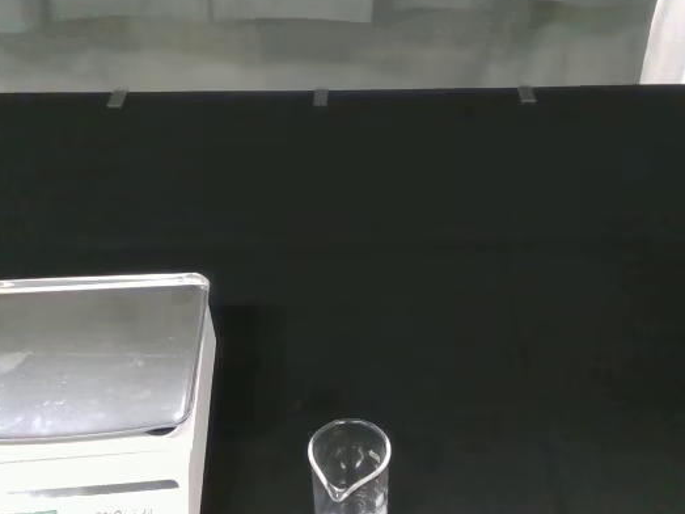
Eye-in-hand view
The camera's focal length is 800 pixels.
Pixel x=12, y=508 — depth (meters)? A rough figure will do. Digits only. 0.52
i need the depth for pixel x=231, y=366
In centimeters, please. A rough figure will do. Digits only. 67
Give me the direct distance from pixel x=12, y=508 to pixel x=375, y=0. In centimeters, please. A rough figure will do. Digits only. 76
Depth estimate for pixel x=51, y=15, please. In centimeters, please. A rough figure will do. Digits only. 107
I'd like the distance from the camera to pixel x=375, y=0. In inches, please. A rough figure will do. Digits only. 41
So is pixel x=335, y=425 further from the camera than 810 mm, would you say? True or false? false
